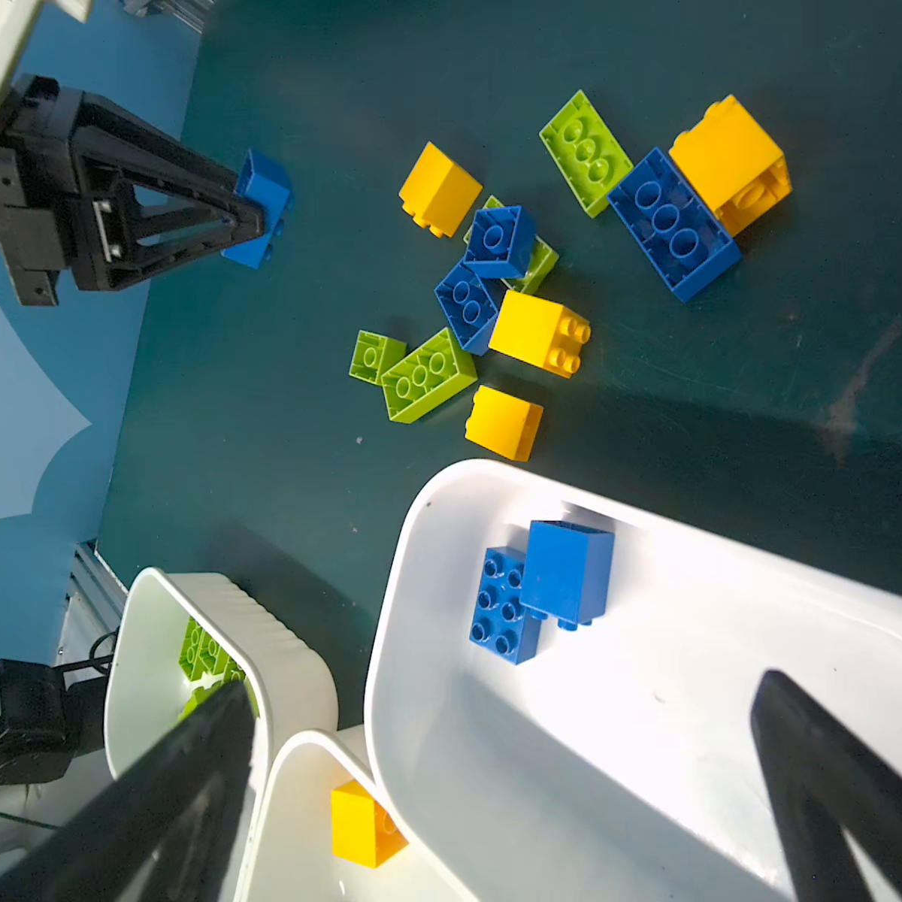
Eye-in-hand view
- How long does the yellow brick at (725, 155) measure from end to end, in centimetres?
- 4.7 cm.
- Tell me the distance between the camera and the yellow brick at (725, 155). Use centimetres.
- 21.7 cm.
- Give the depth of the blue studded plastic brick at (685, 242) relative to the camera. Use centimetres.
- 23.9 cm.
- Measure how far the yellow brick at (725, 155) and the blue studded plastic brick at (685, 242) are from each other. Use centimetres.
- 3.7 cm.
